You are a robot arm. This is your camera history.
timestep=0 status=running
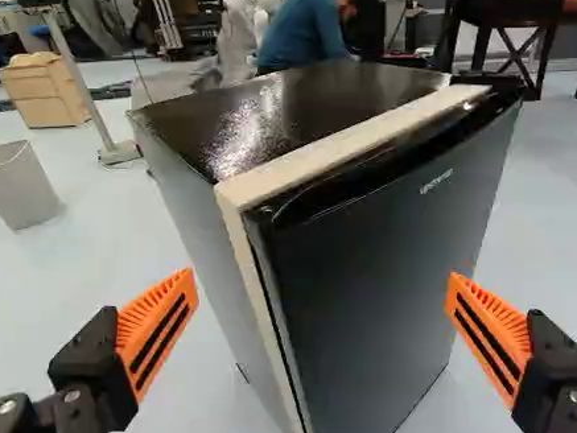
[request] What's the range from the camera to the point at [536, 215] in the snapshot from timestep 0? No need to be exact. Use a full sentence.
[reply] The distance from the camera to the point at [536, 215] in the snapshot from timestep 0 is 130 centimeters.
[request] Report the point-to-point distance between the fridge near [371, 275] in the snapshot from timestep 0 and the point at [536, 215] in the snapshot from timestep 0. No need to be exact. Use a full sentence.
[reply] The distance of the fridge near [371, 275] in the snapshot from timestep 0 from the point at [536, 215] in the snapshot from timestep 0 is about 139 centimeters.
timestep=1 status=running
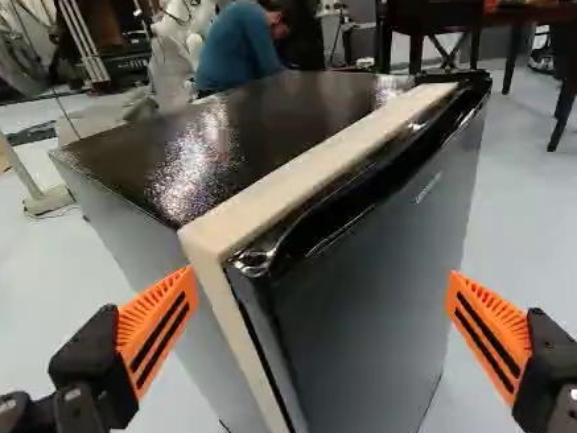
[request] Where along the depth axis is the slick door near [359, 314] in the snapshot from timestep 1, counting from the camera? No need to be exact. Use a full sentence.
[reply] From where the picture was taken, the slick door near [359, 314] in the snapshot from timestep 1 is about 29 centimeters away.
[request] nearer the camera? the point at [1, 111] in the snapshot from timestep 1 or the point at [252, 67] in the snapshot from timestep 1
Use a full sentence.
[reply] The nearer to the camera, of the point at [1, 111] in the snapshot from timestep 1 and the point at [252, 67] in the snapshot from timestep 1, is the point at [252, 67] in the snapshot from timestep 1.
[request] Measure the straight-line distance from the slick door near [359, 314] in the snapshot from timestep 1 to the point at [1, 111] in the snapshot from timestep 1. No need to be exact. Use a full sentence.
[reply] Taking depth into account, the slick door near [359, 314] in the snapshot from timestep 1 and the point at [1, 111] in the snapshot from timestep 1 are 697 centimeters apart.
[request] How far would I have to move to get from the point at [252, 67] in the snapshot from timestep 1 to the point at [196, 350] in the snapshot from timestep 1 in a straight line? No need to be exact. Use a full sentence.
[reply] The actual distance between the point at [252, 67] in the snapshot from timestep 1 and the point at [196, 350] in the snapshot from timestep 1 is close to 164 centimeters.
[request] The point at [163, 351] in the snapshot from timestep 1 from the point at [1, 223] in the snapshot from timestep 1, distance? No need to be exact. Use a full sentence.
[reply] The estimated distance from the point at [1, 223] in the snapshot from timestep 1 to the point at [163, 351] in the snapshot from timestep 1 is 253 centimeters.
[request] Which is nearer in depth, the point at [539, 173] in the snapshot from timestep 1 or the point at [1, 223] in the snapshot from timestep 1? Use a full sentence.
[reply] Looking at the point at [539, 173] in the snapshot from timestep 1 and the point at [1, 223] in the snapshot from timestep 1, what sits nearer the lens is the point at [539, 173] in the snapshot from timestep 1.
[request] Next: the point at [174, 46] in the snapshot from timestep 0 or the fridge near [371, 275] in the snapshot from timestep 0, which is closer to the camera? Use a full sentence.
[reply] In the comparison between the point at [174, 46] in the snapshot from timestep 0 and the fridge near [371, 275] in the snapshot from timestep 0, the closer to the camera is the fridge near [371, 275] in the snapshot from timestep 0.
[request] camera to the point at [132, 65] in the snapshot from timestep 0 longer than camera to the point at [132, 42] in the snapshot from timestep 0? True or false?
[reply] False.
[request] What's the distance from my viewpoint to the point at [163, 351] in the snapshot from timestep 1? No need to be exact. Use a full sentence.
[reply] Looking through the camera, the point at [163, 351] in the snapshot from timestep 1 is about 15 centimeters away.
